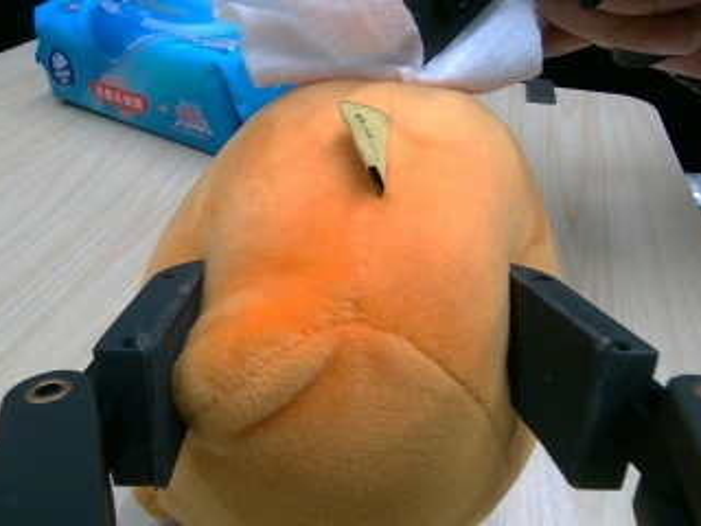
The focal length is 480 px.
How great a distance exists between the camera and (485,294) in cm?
8.0

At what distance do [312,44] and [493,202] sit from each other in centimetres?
5.2

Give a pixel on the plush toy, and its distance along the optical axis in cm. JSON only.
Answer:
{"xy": [358, 220], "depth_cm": 7.9}

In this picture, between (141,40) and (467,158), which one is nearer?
(467,158)

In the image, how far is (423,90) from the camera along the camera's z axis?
0.333ft

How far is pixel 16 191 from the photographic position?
26.2 cm

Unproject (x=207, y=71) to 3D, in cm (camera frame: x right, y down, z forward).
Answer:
(-8.2, -10.9, 26.2)

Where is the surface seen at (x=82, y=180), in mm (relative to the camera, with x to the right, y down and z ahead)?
(-163, -50, 273)

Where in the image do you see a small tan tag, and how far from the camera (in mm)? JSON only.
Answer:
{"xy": [366, 136], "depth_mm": 82}

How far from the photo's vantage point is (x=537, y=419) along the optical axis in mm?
78

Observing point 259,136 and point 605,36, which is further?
point 605,36

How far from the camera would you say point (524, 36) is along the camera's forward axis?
0.129m

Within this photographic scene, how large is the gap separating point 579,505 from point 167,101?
288 mm

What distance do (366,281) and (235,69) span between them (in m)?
0.232

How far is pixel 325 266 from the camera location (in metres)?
0.076

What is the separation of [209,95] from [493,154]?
220mm

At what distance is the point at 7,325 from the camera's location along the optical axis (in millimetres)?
189

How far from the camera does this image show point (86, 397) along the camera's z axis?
0.058 m

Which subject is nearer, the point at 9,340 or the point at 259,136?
the point at 259,136
